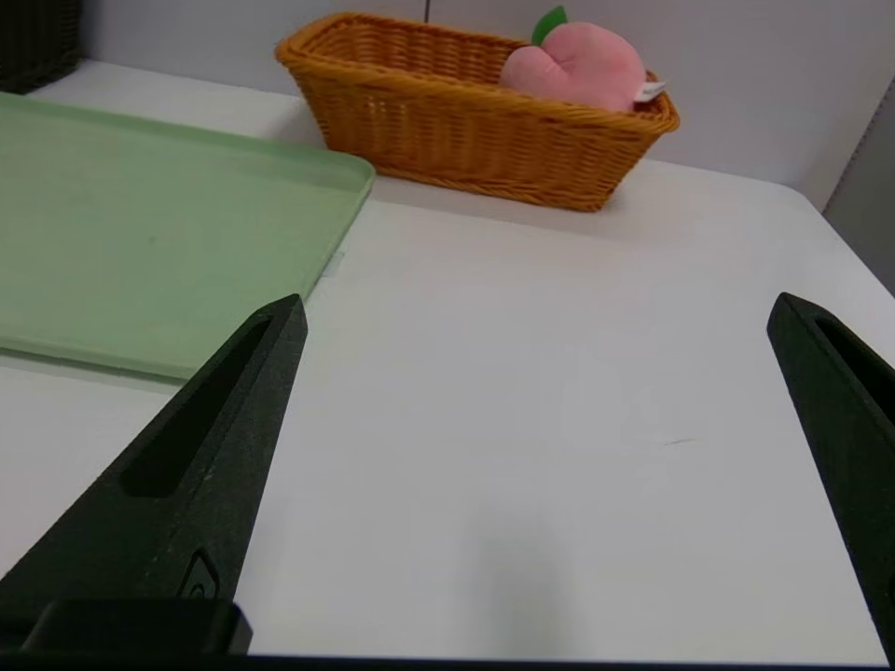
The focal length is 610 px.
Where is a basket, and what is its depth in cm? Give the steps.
Location: (397, 77)
Edge pixels: (294, 79), (651, 144)
Span in the image = √((651 − 294)² + (144 − 79)²) = 363 px
Real span ≈ 25.3 cm
Distance from the camera = focal length × real span / span in the image = 610 × 25.3 / 363 = 42.5 cm
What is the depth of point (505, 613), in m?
0.20
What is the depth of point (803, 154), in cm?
59.5
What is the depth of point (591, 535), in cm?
23.5
